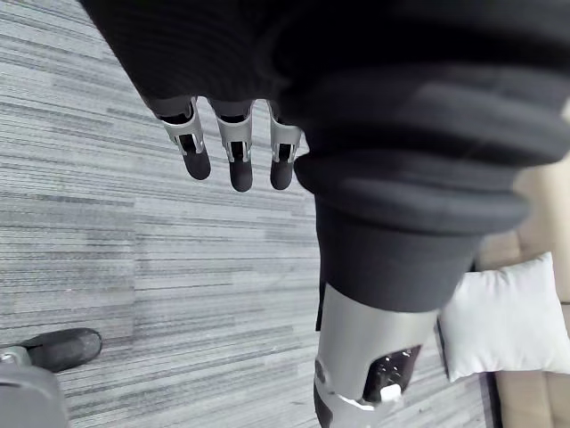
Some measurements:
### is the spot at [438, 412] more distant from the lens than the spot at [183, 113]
Yep.

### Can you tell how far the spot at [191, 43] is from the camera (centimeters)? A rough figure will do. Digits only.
6

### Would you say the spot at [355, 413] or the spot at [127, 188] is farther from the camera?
spot at [127, 188]

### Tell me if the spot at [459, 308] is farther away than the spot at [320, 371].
Yep.

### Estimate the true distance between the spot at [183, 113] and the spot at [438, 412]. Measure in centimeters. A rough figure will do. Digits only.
118

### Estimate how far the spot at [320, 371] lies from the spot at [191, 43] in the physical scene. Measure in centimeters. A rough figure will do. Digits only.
9

